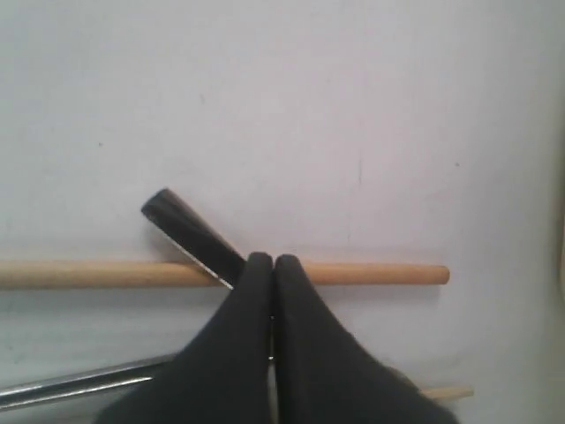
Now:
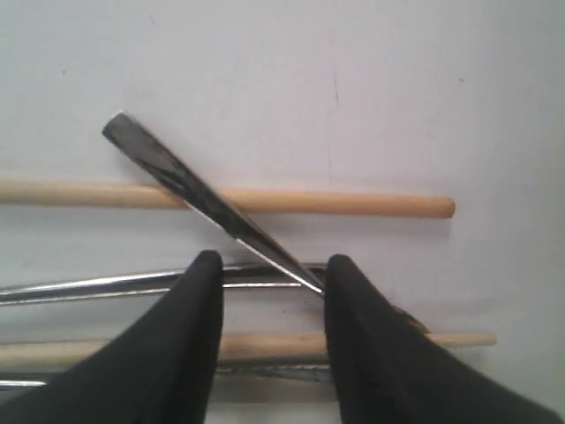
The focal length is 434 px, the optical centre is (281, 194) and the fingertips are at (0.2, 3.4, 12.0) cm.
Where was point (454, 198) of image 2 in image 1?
[448, 266]
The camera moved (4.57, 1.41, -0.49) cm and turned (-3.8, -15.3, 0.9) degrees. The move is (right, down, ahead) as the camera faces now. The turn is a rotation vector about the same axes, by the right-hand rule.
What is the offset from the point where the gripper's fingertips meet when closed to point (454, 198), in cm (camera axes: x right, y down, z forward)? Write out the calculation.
In image 1: (448, 266)
Lens distortion: small
Corrected for the turn = (448, 266) rotated by (3.8, 15.3, -0.9) degrees = (599, 242)
Disparity in x = 599 − 454 = 145 px
Pixels from centre = 599 − 281 = 318 px
Depth = (focal length × move right − pixels from centre × move ahead) / disparity = (434 × 4.57 − 318 × (-0.49)) / 145 = (1983.38 − (-155.82)) / 145 = 2139.2 / 145 = 14.8 cm
Right of the camera = (x − centre x) × depth / focal length = (454 − 281) × 14.8 / 434 = 5.9 cm
Down from the camera = (y − centre y) × depth / focal length = (198 − 194) × 14.8 / 434 = 0.1 cm
Offset = (right, down, depth) − fingertips = (5.9, 0.1, 14.8) − (0.2, 3.4, 12.0) = (5.7, -3.3, 2.8) cm
Between the fingers? no
